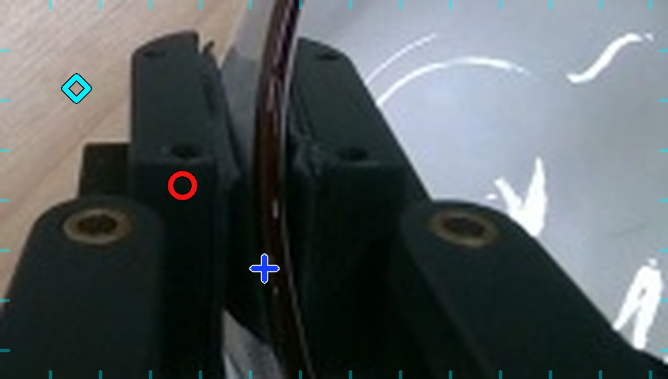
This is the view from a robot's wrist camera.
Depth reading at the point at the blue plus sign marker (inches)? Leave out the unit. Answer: 3.1
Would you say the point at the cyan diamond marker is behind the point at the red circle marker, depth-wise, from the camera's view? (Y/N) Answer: Y
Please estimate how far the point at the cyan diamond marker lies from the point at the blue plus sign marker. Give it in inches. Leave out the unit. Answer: 6.0
